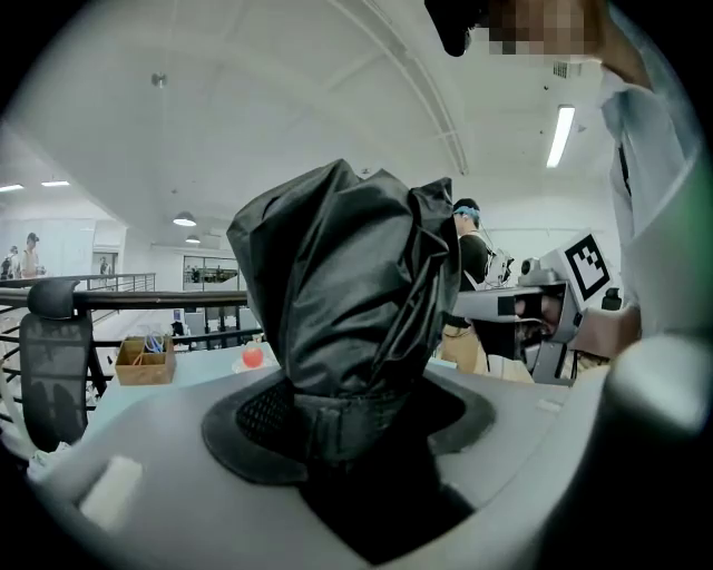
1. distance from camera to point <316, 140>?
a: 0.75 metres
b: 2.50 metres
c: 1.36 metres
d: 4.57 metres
b
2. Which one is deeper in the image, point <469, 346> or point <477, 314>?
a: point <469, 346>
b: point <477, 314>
a
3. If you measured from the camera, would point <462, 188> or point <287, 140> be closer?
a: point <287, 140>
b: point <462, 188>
a
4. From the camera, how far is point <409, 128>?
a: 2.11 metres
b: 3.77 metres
a
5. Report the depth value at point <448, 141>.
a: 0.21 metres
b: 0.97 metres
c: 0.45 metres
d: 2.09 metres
d
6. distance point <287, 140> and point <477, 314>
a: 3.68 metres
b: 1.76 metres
a
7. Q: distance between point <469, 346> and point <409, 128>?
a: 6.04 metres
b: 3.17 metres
b
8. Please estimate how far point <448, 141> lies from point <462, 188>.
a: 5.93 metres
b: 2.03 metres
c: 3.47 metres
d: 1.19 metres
d
